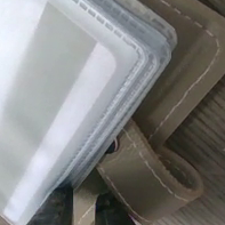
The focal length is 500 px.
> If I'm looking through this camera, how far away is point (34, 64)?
111 mm
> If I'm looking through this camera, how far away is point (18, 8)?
104 mm
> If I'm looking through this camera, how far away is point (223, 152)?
122 mm
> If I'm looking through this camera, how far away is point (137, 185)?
127 mm
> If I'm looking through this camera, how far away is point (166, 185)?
122 mm
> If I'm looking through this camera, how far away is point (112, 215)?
117 mm
